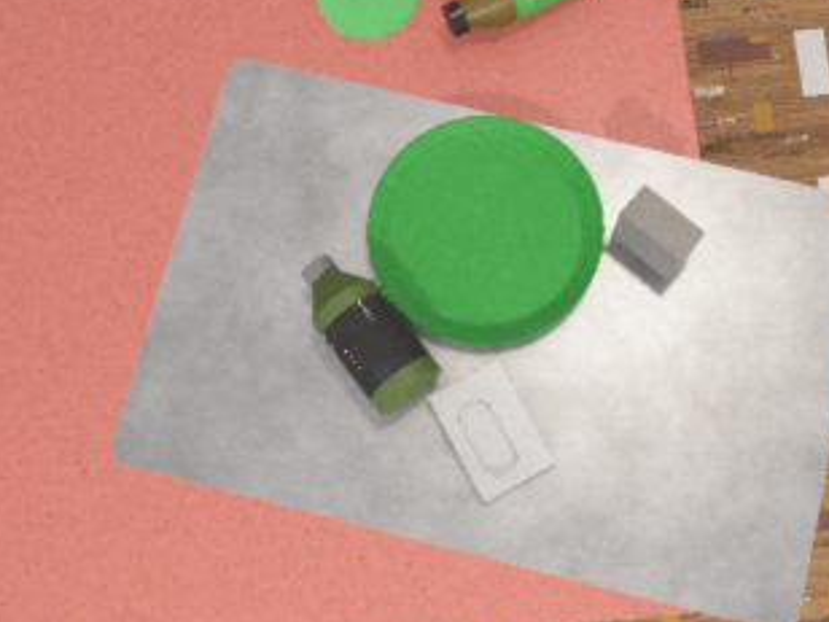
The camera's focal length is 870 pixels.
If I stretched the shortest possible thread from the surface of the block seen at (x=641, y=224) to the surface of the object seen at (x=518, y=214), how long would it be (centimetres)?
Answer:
around 0.7cm
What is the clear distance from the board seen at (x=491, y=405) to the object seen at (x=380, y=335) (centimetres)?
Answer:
around 0.8cm
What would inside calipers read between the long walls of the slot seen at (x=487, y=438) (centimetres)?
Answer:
around 3.2cm
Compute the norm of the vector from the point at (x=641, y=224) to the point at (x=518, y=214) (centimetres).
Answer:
around 12.1cm
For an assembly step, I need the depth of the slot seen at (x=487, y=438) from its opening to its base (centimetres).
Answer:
around 0.7cm
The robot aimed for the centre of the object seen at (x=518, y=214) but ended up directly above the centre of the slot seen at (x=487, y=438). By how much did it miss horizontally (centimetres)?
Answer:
around 18.5cm
